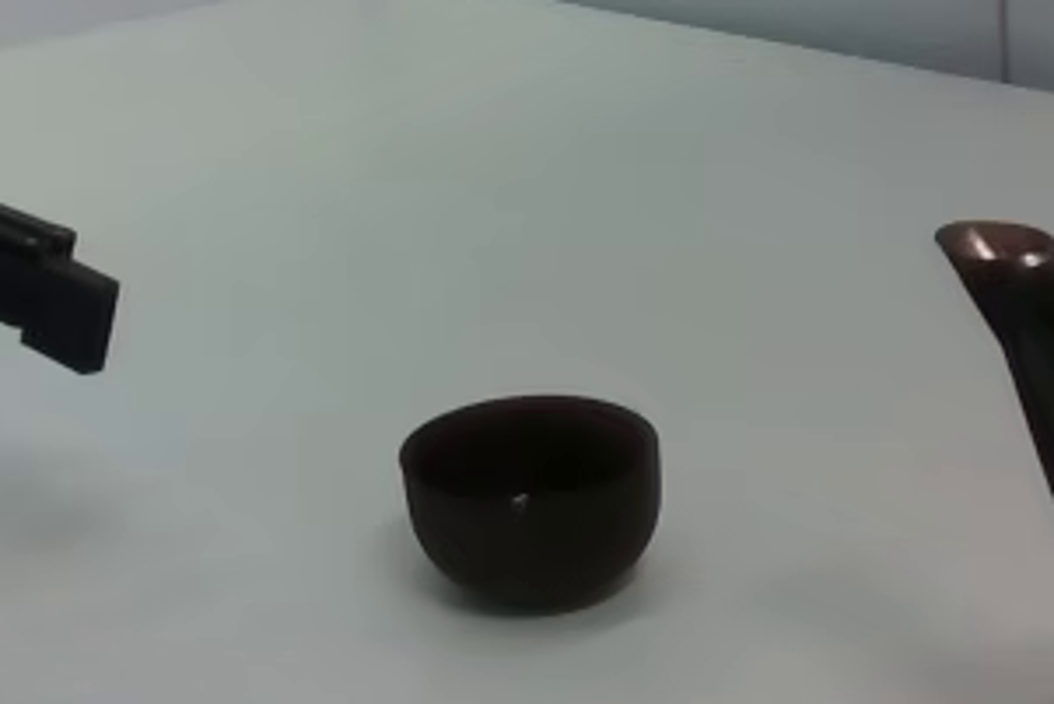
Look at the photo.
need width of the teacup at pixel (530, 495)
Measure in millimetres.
49 millimetres

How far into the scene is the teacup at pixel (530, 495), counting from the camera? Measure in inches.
17.0 inches

